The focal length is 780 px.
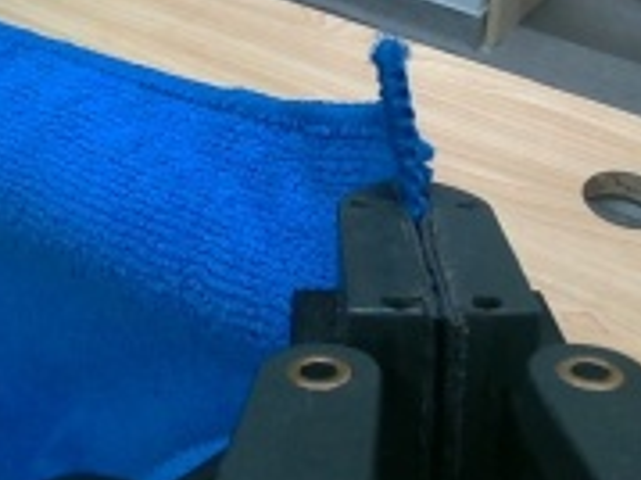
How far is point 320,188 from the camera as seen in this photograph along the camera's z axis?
0.401 feet

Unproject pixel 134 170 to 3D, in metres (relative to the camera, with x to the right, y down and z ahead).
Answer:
(-0.035, -0.013, 0.146)

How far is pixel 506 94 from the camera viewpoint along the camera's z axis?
1.644ft

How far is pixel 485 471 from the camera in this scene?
79 mm

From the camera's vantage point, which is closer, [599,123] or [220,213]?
[220,213]

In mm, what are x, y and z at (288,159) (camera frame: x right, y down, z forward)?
(-5, -13, 127)

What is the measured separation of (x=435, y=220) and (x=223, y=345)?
0.048 metres

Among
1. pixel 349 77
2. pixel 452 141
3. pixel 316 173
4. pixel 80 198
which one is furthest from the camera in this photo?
pixel 349 77

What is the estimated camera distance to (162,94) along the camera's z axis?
160 mm

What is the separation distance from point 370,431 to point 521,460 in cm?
2.0

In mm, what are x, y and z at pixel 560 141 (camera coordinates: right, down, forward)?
(145, -60, 464)

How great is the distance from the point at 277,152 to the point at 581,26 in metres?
1.781

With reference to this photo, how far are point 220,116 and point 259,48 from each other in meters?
0.416

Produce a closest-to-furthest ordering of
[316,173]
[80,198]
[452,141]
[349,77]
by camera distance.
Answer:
[316,173]
[80,198]
[452,141]
[349,77]

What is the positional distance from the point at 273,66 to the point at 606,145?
0.222m

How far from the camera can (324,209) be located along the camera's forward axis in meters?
0.121

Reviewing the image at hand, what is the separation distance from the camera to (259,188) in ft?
0.419

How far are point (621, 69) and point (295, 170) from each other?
5.394ft

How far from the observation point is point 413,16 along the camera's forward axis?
67.92 inches

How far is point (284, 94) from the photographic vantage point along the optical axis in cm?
50.1

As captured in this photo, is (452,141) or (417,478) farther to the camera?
(452,141)

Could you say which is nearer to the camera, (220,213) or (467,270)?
(467,270)

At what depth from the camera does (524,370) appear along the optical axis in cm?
7.1
